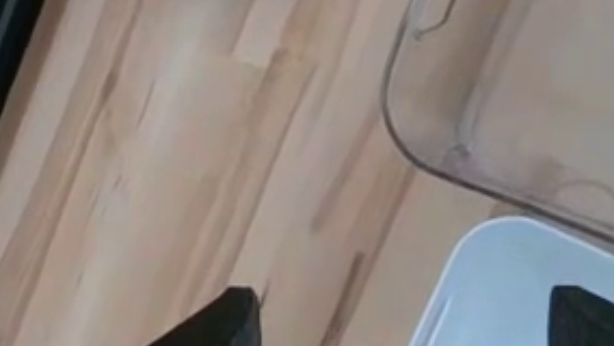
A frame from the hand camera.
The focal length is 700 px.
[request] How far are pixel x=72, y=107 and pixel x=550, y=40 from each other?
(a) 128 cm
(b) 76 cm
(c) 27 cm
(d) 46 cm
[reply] (c)
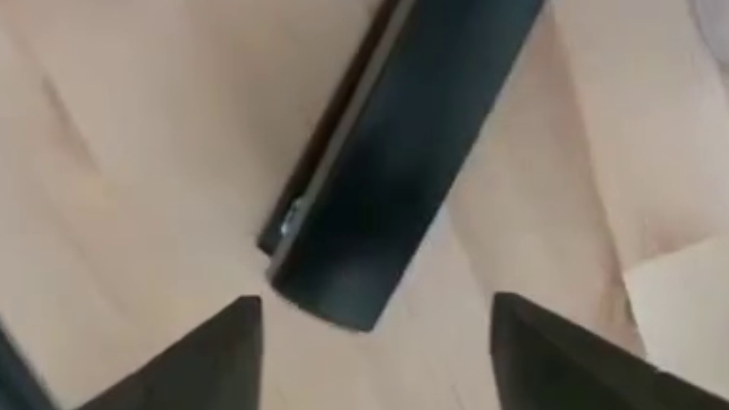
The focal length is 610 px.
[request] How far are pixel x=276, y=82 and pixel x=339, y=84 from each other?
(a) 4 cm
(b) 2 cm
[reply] (b)
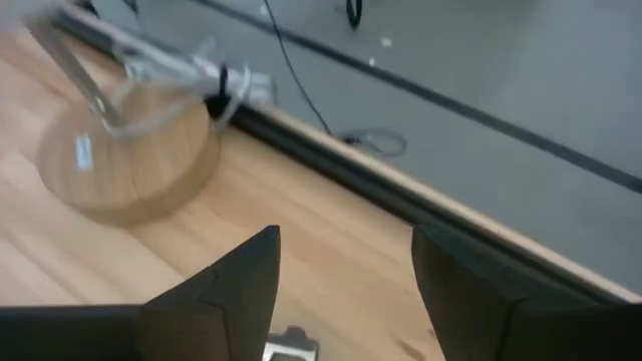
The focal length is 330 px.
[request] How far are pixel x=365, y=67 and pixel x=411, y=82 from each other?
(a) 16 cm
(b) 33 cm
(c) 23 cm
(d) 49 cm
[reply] (c)
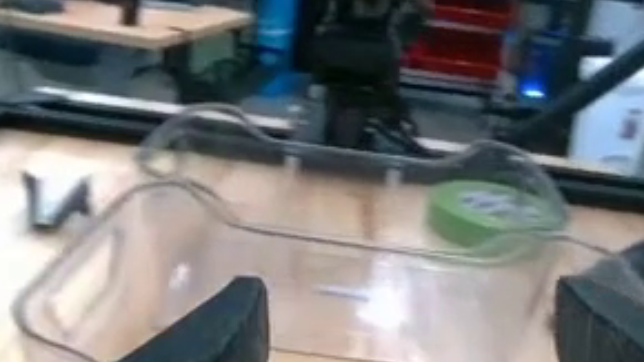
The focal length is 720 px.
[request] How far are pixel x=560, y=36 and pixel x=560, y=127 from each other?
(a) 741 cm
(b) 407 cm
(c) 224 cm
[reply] (b)
